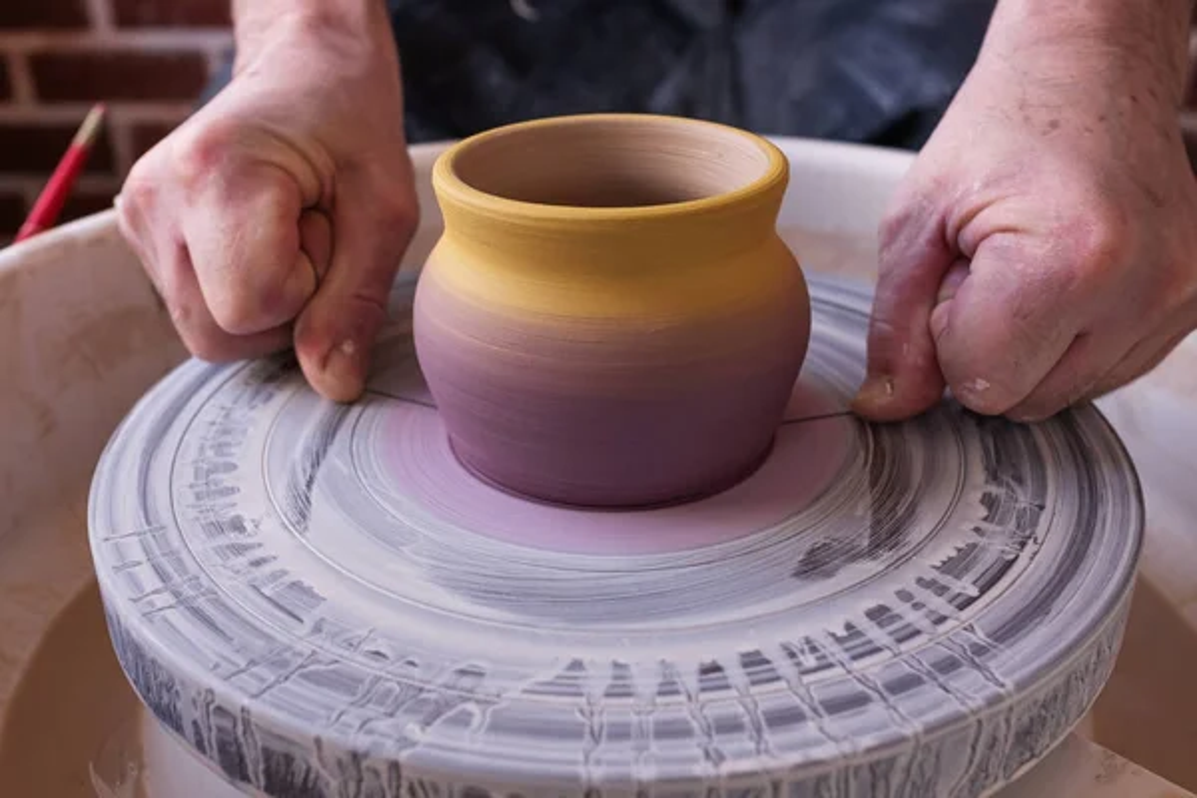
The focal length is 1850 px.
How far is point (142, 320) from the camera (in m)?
0.838
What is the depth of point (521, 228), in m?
0.550
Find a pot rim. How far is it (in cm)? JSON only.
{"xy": [605, 214], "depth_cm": 54.2}
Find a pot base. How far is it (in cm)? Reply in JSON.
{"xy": [613, 503], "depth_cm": 58.7}
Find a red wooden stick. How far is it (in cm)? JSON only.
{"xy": [62, 176], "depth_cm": 87.8}
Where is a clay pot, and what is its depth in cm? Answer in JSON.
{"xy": [611, 308], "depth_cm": 55.8}
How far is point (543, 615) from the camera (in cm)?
54.2
